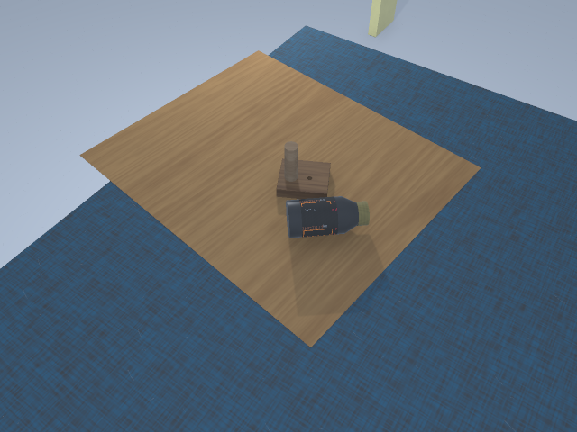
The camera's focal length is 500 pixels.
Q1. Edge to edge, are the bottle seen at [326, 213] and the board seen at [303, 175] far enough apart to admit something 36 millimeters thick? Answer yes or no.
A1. no

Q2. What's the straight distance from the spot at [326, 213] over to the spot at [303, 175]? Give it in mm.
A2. 99 millimeters

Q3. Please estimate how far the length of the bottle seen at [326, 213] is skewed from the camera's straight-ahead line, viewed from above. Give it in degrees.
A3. 84 degrees

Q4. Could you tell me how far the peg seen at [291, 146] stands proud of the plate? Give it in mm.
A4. 55 millimeters

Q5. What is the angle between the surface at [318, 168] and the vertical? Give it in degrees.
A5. 90 degrees

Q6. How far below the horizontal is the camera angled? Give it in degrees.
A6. 50 degrees

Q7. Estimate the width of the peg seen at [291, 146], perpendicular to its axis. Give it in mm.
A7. 17 millimeters

